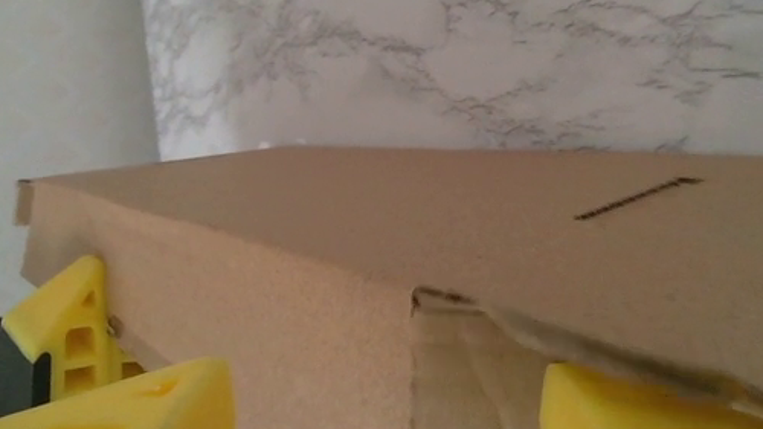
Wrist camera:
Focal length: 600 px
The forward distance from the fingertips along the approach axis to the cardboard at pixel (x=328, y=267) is 2.6 cm.
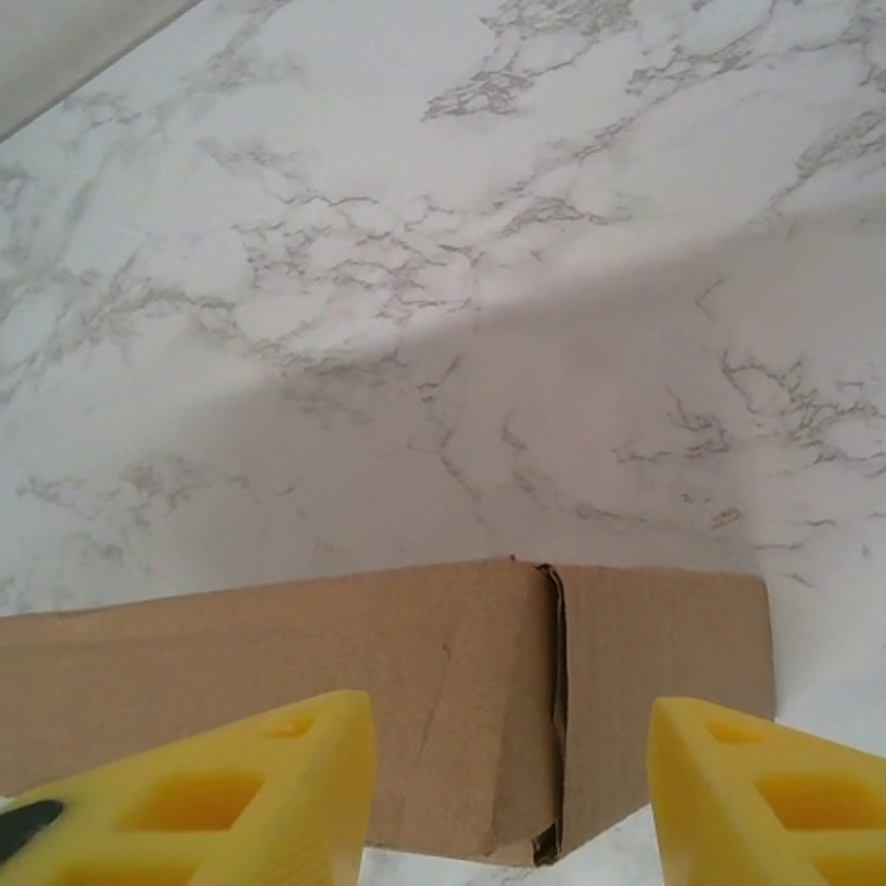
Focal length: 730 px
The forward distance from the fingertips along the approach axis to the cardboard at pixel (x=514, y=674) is 2.9 cm.
